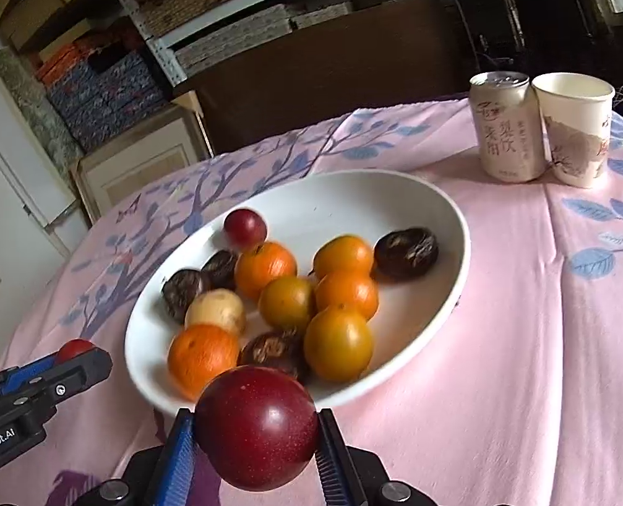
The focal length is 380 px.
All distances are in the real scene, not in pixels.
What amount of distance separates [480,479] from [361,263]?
5.60 inches

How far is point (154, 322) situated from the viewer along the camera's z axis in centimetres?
28.0

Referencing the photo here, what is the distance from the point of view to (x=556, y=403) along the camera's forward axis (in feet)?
0.486

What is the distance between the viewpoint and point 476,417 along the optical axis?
0.161 metres

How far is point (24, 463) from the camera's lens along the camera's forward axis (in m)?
0.228

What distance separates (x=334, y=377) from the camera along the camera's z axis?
0.597 feet

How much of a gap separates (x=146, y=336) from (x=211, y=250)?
115 mm

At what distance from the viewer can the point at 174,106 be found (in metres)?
1.131

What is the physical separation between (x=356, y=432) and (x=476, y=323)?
3.69 inches

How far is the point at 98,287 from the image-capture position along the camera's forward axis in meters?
0.431

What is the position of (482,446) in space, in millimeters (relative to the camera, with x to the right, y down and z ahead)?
(83, 85, 148)

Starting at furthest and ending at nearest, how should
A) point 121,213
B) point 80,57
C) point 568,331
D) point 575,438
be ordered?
point 80,57, point 121,213, point 568,331, point 575,438

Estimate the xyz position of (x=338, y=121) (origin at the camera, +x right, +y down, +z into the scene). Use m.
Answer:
(0.044, -0.197, 0.546)

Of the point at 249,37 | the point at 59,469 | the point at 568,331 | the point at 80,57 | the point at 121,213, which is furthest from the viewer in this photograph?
the point at 80,57

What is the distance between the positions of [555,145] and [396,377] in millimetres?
237

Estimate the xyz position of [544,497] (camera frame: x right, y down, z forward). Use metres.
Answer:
(0.106, 0.095, 0.116)

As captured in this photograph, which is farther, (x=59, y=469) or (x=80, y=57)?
(x=80, y=57)

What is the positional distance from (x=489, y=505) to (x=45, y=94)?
1.831 metres

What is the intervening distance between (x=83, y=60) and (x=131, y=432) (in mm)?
1523

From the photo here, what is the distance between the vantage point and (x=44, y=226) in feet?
4.053

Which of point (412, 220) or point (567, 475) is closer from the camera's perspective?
point (567, 475)

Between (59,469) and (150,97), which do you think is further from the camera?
(150,97)

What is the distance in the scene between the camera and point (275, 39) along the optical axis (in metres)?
1.015
